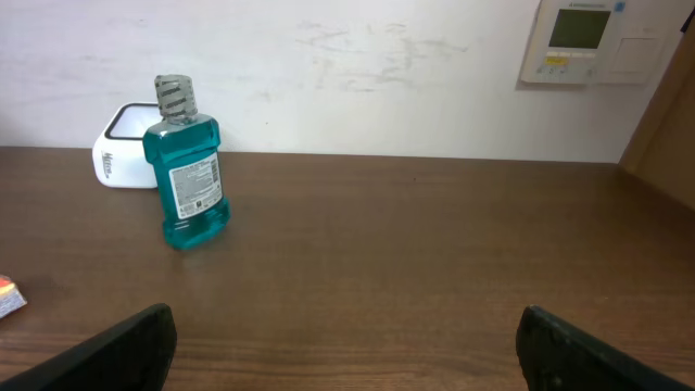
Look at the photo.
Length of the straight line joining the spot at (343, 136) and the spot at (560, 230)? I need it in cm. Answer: 35.9 cm
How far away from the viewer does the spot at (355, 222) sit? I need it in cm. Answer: 44.7 cm
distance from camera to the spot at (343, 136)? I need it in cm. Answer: 61.8 cm
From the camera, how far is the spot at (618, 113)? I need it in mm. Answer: 612 mm
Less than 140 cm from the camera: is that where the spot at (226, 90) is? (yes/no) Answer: Yes
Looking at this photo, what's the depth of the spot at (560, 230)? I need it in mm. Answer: 455 mm
